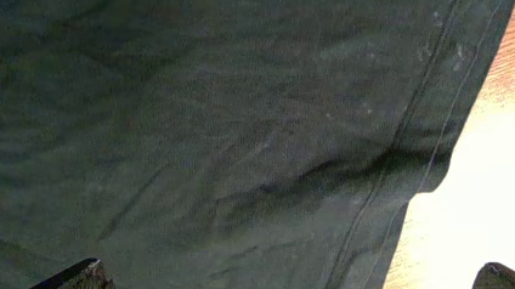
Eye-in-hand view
(1) In this view, is the black fabric seen at (192, 81) located to the right of the fingertips?
Solution: nope
(2) After the gripper moves 9.3 inches in its pointing direction, are the fingertips short of the point level with the black fabric seen at (192, 81)?
Solution: nope
